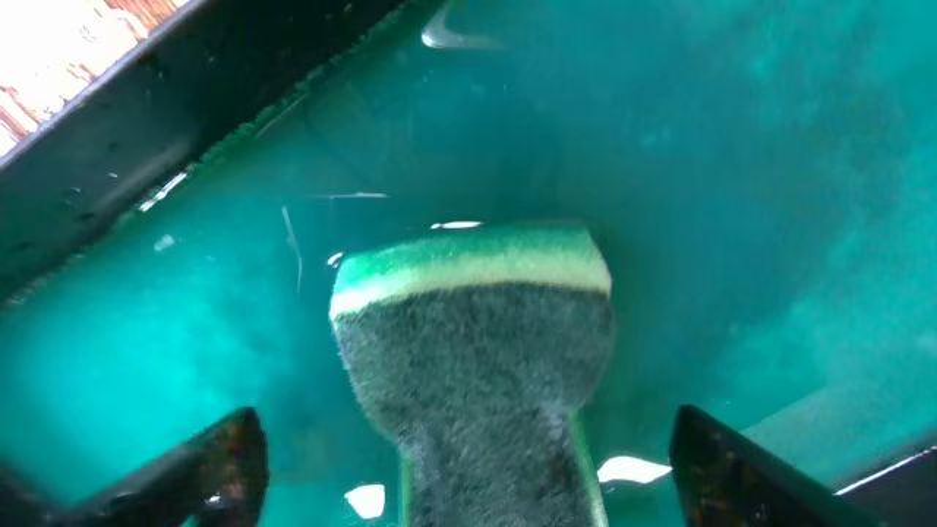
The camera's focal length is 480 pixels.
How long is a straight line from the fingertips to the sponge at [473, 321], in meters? ~0.027 m
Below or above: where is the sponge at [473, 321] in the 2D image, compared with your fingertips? above
